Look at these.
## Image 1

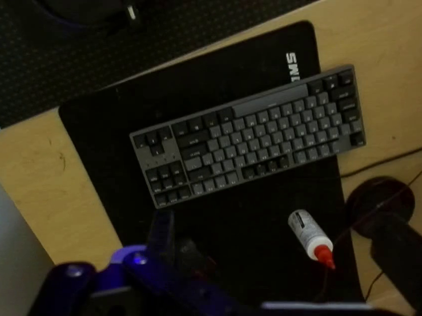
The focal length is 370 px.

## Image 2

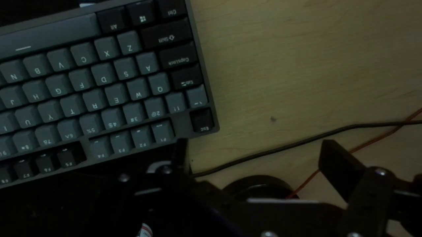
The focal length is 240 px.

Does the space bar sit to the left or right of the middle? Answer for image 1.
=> right
